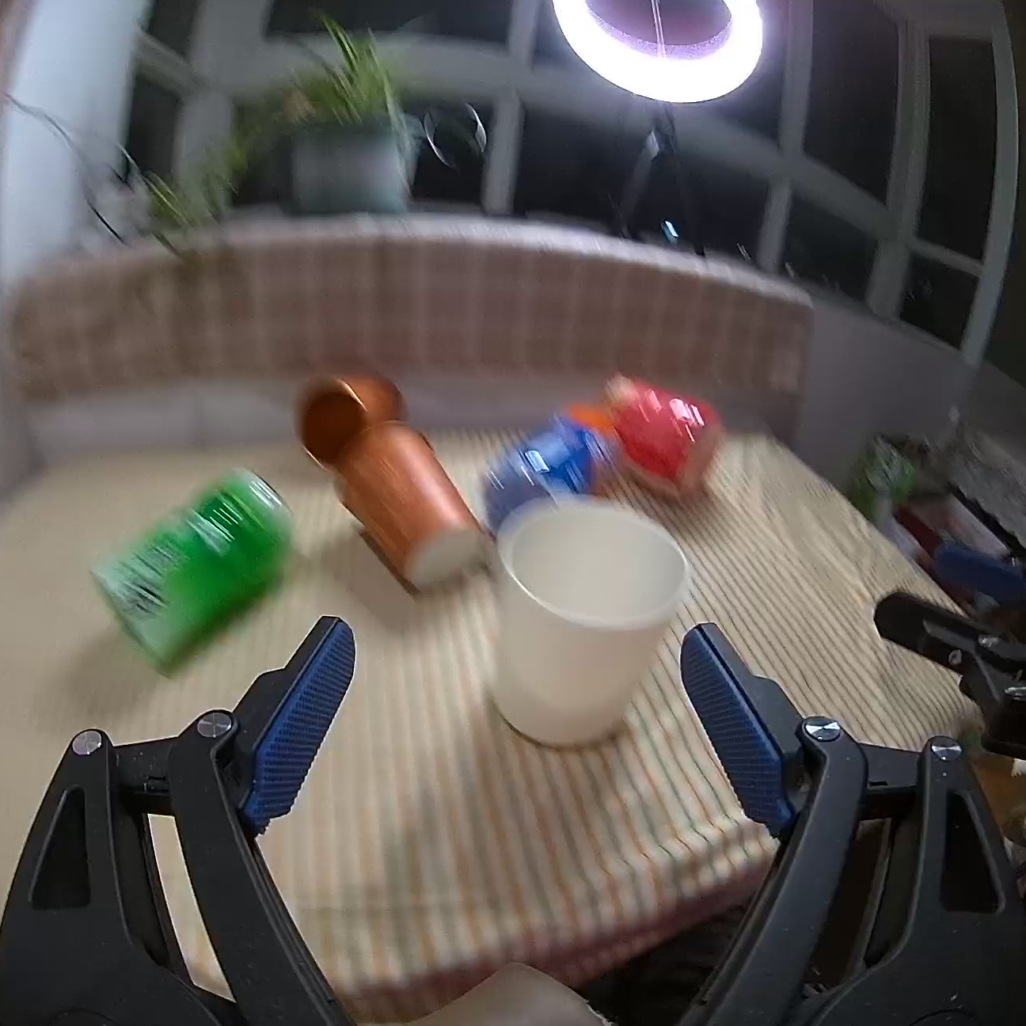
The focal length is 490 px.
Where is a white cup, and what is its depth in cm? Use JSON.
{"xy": [591, 581], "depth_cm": 22.3}
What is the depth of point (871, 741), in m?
0.207
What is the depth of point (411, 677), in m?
0.235
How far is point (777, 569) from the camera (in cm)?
34.3
